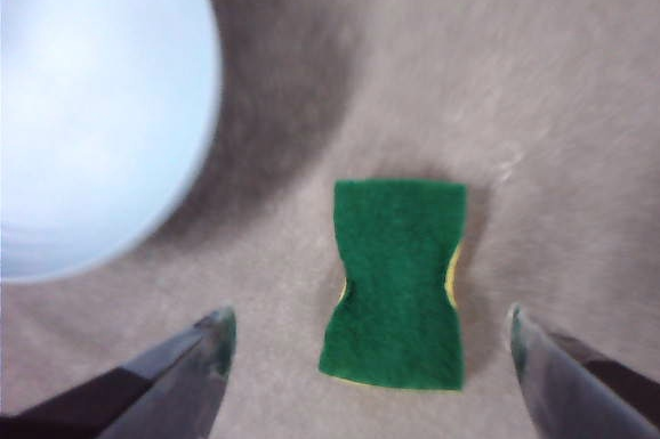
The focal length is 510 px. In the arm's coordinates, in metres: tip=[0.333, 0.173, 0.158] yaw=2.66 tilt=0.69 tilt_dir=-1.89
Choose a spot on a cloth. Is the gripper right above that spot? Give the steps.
Cloth: at (397, 284)
Spot straight below the gripper: (402, 348)
Gap right in the image: about -0.001 m
Gap up in the image: about 0.030 m
Image right, in the arm's axes = (cos(yaw), sin(yaw)) = (cos(2.66), sin(2.66)) = (-0.886, 0.463)
Image up, in the arm's axes = (-sin(yaw), cos(yaw)) = (-0.463, -0.886)
Move = gap right * image right + gap up * image up = -0.001 * (-0.886, 0.463) + 0.030 * (-0.463, -0.886) = (-0.013, -0.027) m
Target = tip + move = (0.333, 0.173) + (-0.013, -0.027) = (0.320, 0.146) m
Distance to move = sqrt((-0.013)^2 + (-0.027)^2) = 0.030 m
Lined up (within 0.02 m)? 0.030 >= 0.02, so no
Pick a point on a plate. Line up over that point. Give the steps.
Plate: at (90, 98)
Spot straight below the gripper: (402, 348)
Gap right in the image: about -0.180 m
Gap up in the image: about 0.141 m
Image right, in the arm's axes = (cos(yaw), sin(yaw)) = (cos(2.66), sin(2.66)) = (-0.886, 0.463)
Image up, in the arm's axes = (-sin(yaw), cos(yaw)) = (-0.463, -0.886)
Move = gap right * image right + gap up * image up = -0.180 * (-0.886, 0.463) + 0.141 * (-0.463, -0.886) = (0.094, -0.208) m
Target = tip + move = (0.333, 0.173) + (0.094, -0.208) = (0.427, -0.035) m
Distance to move = sqrt(0.094^2 + (-0.208)^2) = 0.228 m
Already lined up (within 0.02 m)? 0.228 >= 0.02, so no
